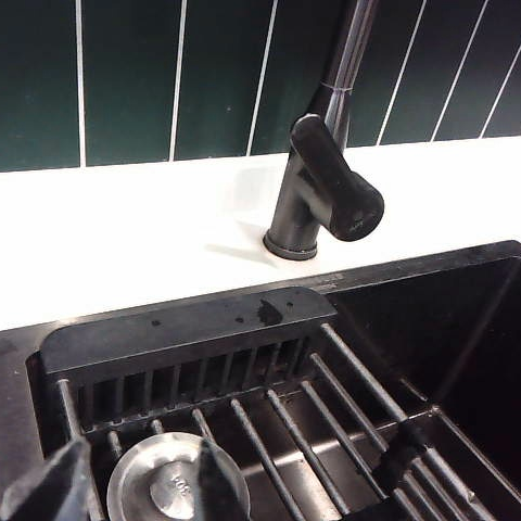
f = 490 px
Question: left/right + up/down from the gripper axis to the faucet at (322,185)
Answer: 4.0 inches right, 1.7 inches down

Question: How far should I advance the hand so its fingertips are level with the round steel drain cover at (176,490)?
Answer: 5.1 inches

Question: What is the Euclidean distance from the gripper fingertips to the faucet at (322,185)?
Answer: 11.5 inches

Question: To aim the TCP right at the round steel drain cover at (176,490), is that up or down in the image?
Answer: down

